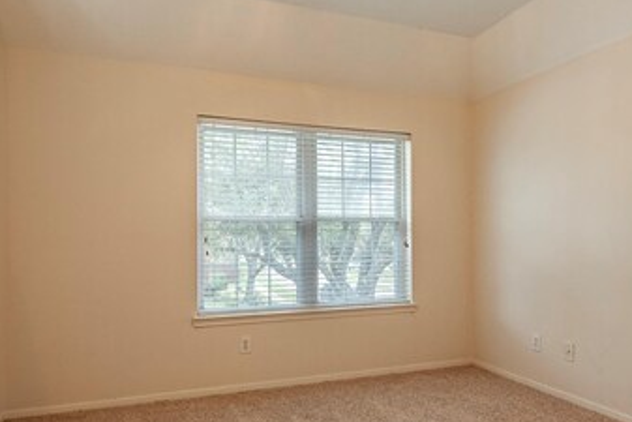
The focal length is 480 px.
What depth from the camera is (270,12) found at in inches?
125

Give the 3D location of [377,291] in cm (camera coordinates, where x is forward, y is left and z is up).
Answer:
(387, -51, -67)

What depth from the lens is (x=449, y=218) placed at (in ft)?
13.3

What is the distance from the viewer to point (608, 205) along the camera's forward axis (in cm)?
291

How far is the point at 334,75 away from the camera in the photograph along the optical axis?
145 inches

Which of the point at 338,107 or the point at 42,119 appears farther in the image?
the point at 338,107

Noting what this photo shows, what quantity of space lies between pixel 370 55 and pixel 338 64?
0.80 ft

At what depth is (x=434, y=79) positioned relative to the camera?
3.91 meters

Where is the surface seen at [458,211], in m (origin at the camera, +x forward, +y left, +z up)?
(4.08, -1.22, -0.01)

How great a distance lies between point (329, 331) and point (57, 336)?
1.84 m

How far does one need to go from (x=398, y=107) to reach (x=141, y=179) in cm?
207

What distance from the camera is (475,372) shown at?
377 centimetres

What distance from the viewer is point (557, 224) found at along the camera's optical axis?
3.27 m

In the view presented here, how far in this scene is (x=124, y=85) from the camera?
10.7ft

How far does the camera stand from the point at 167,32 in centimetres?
316

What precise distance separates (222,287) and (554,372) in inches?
94.4

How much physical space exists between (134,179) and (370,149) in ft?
5.93

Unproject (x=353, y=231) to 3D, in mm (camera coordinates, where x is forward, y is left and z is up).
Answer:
(3825, -305, -179)

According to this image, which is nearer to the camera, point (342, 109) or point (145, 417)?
point (145, 417)

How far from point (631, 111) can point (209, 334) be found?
3.00 m
